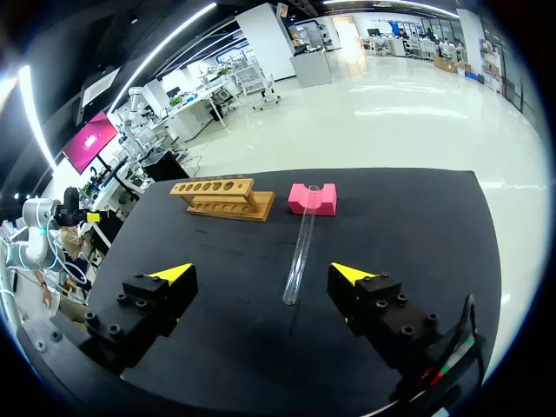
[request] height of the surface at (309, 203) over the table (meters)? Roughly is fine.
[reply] Its height is 0.02 m.
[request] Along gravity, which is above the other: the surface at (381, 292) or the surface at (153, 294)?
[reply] The surface at (153, 294) is higher.
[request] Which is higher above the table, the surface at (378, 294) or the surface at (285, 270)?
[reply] The surface at (378, 294) is higher.
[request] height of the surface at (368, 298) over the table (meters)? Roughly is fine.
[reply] Its height is 0.19 m.
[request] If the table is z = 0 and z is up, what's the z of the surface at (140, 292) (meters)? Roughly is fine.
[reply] It's 0.22 m up.
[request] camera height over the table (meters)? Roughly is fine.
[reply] The camera is at 0.27 m.
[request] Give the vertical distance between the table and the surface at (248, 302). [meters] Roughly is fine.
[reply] It's 0.00 m up.
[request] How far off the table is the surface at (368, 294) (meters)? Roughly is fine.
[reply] It's 0.19 m up.
